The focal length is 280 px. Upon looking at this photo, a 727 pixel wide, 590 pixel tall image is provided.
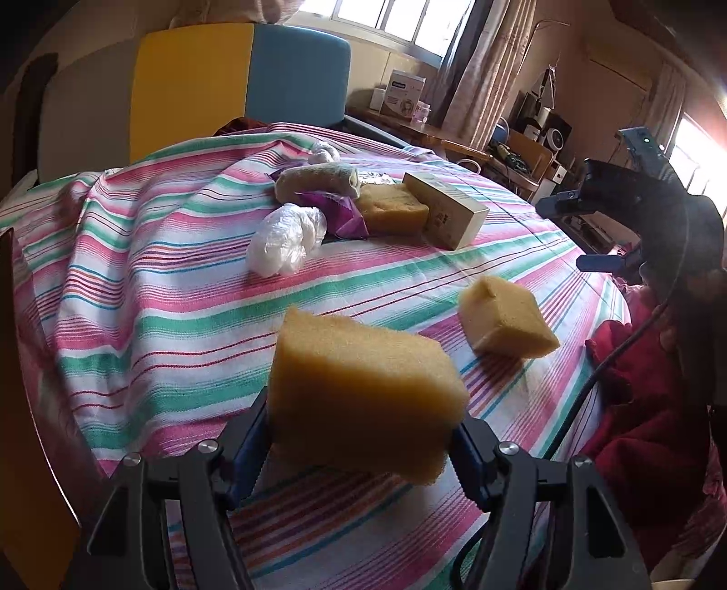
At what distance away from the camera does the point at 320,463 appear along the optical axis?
9.5 cm

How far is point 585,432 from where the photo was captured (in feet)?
0.509

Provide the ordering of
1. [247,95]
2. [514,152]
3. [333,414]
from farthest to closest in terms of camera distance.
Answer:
[514,152]
[247,95]
[333,414]

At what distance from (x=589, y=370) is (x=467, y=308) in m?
0.162

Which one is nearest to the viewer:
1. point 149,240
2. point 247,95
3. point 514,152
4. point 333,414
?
point 333,414

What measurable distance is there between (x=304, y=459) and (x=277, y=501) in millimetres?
26

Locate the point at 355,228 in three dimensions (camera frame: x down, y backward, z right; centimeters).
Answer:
(-7.9, -23.9, -0.2)

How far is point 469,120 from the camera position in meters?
1.216

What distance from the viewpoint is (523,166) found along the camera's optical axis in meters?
1.471

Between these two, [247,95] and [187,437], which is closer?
[187,437]

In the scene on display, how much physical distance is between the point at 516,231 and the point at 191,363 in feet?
1.633

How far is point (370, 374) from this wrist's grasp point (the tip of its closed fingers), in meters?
0.049

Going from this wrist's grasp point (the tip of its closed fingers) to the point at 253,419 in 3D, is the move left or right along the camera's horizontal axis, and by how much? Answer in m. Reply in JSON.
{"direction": "left", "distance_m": 0.035}

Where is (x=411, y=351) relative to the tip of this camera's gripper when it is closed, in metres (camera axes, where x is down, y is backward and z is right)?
(-0.022, 0.028, 0.020)

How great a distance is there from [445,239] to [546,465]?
26.2cm

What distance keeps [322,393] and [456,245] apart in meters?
0.253

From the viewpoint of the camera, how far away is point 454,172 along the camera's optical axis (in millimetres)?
568

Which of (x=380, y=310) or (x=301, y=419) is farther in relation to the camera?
(x=380, y=310)

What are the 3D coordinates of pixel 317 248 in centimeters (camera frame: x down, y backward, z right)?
(-5.6, -22.2, -3.3)

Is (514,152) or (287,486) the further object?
(514,152)

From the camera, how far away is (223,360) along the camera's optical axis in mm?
130

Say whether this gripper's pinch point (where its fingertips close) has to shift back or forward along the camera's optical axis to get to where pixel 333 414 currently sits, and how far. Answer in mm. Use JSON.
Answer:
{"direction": "back", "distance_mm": 45}

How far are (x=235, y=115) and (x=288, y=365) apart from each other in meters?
0.920

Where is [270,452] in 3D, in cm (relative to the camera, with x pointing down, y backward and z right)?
(5.9, -10.7, -3.8)

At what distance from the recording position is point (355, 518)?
96 millimetres

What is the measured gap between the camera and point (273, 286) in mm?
179

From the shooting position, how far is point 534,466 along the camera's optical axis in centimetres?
6.1
